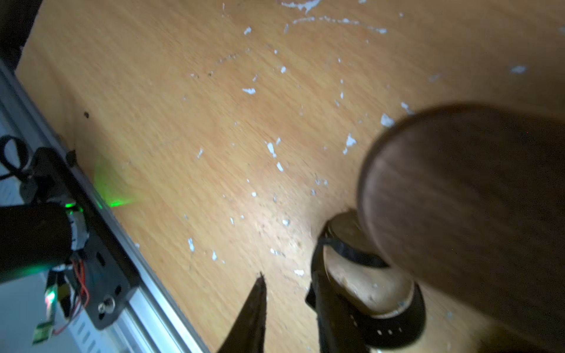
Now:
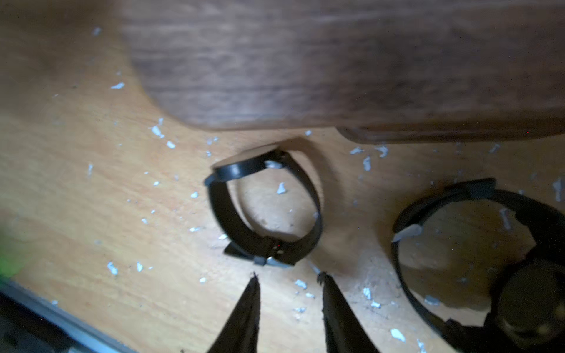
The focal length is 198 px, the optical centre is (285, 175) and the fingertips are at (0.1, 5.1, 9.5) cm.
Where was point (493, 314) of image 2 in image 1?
out of view
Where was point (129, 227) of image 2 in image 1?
[216, 218]
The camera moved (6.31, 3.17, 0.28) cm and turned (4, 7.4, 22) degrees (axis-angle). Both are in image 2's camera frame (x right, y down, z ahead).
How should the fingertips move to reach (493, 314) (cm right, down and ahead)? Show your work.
Match in image 1: out of view, so can't triangulate
Depth ≈ 10.5 cm
Right of the camera ≈ 11.1 cm
Down from the camera ≈ 7.0 cm
From the fingertips = (right, down, depth) - fingertips = (11.1, 7.0, 10.5) - (0.1, 5.1, 9.5) = (11.0, 1.9, 1.0) cm
Is that point where the fingertips would close? no
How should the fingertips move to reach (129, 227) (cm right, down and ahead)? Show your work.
Match in image 1: (216, 218)
Lens distortion: small
Without the rotation = (216, 218) rotated by (-4, -7.4, -22) degrees = (210, 265)
Disparity in x = 210 - 129 = 81 px
Pixels from centre = 210 - 285 = -75 px
Depth = (focal length · move right - pixels from centre · move ahead) / disparity = (198 · 6.31 - (-75) · 0.28) / 81 = (1249.38 - (-21)) / 81 = 1270.38 / 81 = 15.7 cm
Right of the camera ≈ -12.5 cm
Down from the camera ≈ 3.9 cm
From the fingertips = (right, down, depth) - fingertips = (-12.5, 3.9, 15.7) - (0.1, 5.1, 9.5) = (-12.6, -1.2, 6.2) cm
Is that point where the fingertips would close? no
